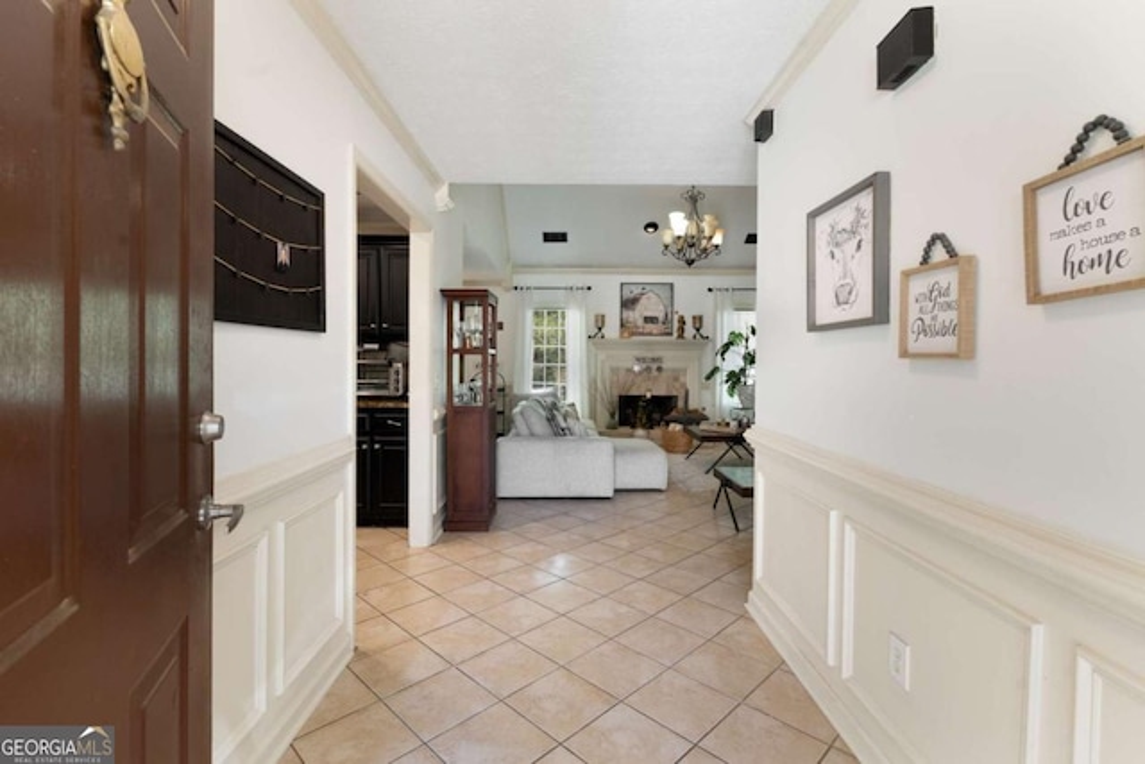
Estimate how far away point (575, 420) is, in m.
4.980
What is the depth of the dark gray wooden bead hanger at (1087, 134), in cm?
94.0
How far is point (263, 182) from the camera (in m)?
1.540
